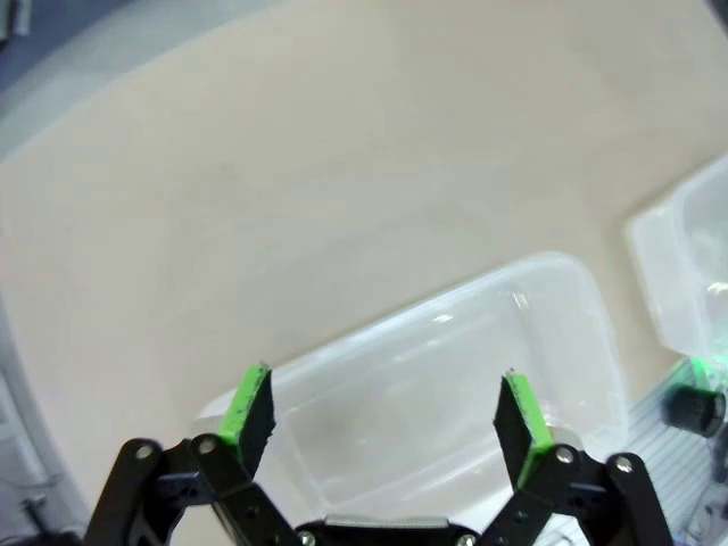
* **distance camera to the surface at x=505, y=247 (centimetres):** 39.5
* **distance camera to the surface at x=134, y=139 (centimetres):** 37.9
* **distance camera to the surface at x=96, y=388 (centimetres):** 36.1
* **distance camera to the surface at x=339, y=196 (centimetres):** 38.8
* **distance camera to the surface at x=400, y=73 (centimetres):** 39.8
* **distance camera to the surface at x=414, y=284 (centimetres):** 38.8
